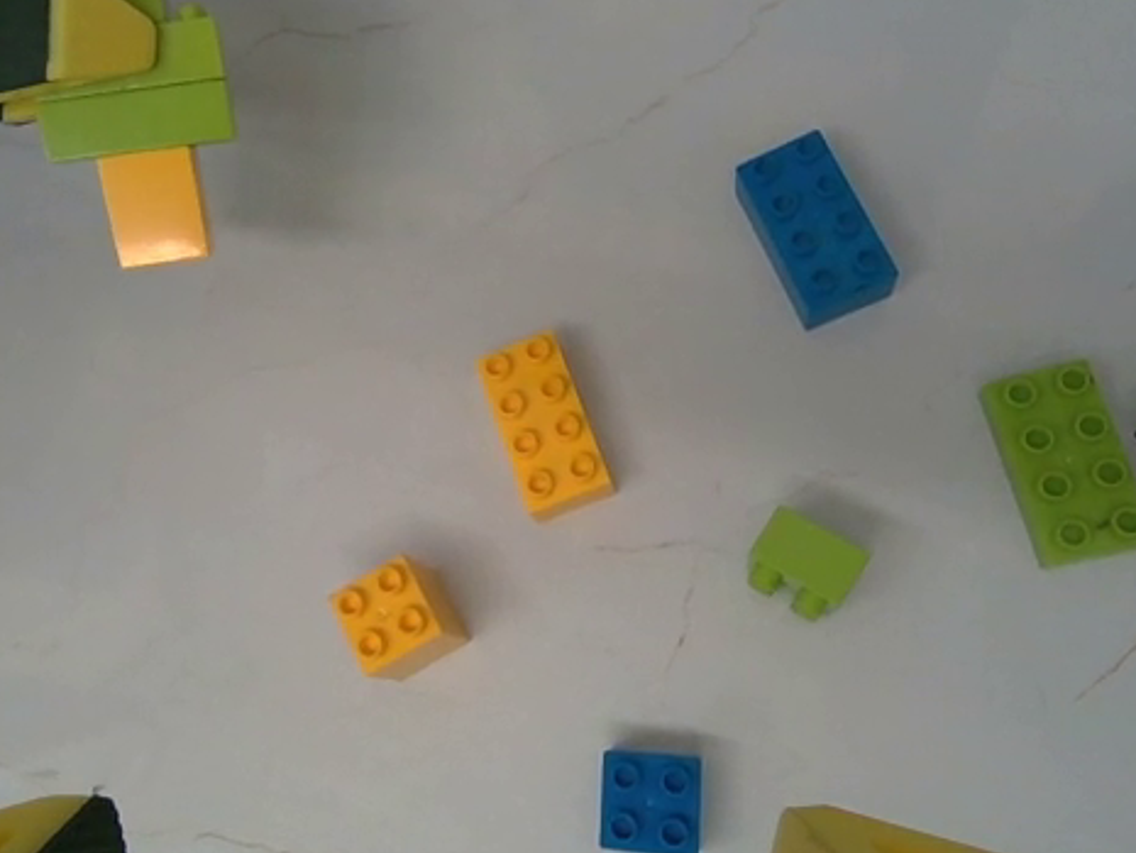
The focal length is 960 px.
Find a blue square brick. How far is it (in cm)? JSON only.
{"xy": [648, 800], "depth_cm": 31.0}
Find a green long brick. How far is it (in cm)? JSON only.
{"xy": [1068, 460], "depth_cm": 30.4}
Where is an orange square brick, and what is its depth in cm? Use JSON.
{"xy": [396, 617], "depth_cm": 32.6}
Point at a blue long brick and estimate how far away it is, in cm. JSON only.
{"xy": [817, 226], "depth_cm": 33.5}
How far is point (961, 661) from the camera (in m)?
0.31
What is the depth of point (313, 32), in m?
0.44
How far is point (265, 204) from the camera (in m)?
0.43
